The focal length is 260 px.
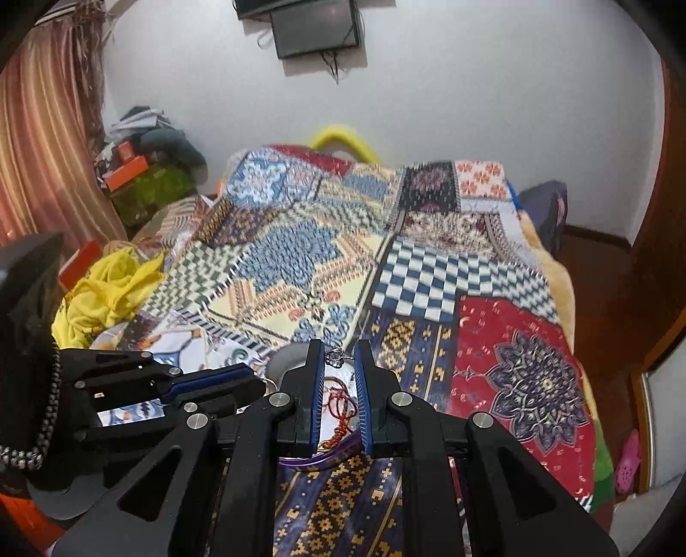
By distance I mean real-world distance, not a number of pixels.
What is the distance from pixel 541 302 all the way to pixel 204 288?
0.432m

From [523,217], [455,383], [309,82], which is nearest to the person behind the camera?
[455,383]

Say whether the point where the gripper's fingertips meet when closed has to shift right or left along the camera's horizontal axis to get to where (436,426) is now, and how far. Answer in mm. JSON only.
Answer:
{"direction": "right", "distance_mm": 28}

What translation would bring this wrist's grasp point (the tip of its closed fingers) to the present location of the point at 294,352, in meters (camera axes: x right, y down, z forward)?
(-0.034, 0.020, 0.083)

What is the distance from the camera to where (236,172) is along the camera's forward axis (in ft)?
1.854

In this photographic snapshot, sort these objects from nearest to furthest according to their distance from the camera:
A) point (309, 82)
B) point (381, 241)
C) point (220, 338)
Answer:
1. point (220, 338)
2. point (381, 241)
3. point (309, 82)

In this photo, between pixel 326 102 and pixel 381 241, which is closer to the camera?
pixel 381 241

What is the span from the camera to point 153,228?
38.33 inches

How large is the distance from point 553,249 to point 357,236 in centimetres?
120.2

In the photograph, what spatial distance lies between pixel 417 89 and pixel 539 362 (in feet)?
4.110

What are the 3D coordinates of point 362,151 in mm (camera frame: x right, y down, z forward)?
(143, -671, 1222)

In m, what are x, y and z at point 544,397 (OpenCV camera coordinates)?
(0.172, 0.093, 0.150)

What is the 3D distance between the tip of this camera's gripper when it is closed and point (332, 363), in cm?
8.5

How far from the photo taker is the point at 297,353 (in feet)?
0.694

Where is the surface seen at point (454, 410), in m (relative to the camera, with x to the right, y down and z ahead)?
(0.091, 0.096, 0.169)

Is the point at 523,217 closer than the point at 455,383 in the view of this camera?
No

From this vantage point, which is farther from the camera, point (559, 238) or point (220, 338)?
point (559, 238)

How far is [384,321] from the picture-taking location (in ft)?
0.817

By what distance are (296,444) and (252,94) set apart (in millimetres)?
1560

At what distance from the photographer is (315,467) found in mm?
154

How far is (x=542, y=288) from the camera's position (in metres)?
0.286

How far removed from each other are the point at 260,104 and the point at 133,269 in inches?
43.23

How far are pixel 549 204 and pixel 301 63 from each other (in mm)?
1364

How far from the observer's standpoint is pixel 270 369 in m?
0.201

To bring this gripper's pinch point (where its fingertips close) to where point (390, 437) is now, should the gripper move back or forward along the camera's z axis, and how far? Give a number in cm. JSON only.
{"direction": "back", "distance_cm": 6.3}

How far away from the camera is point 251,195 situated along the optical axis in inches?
21.82

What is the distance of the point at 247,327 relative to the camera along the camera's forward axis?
0.256 metres
